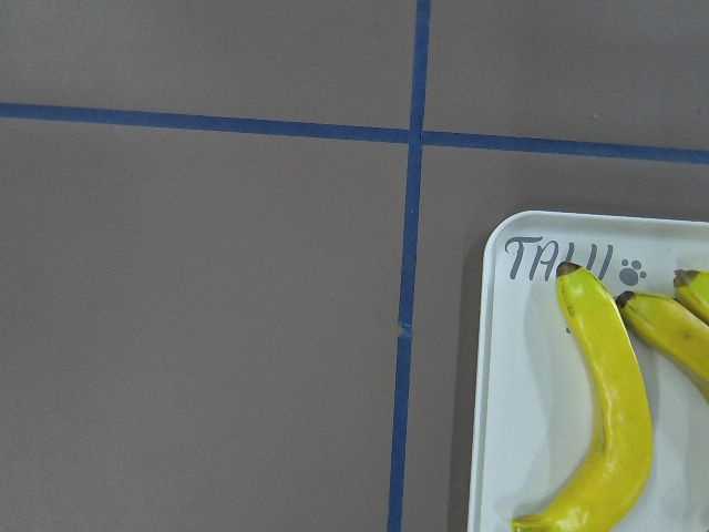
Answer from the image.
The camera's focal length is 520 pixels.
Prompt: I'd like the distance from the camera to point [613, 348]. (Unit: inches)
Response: About 13.4 inches from the camera.

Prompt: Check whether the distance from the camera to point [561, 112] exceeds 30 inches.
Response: no

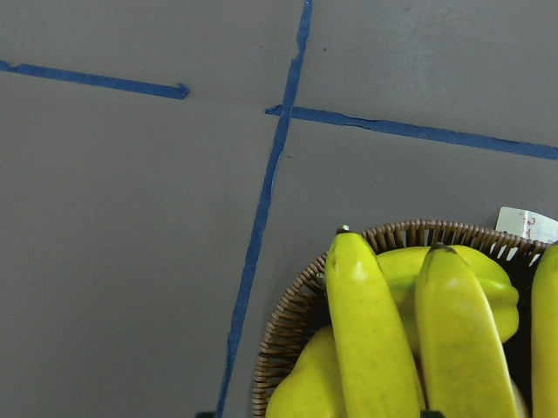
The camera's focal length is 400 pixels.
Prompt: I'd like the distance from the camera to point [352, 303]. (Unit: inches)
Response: About 8.0 inches from the camera.

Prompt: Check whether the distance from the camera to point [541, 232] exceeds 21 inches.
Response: no

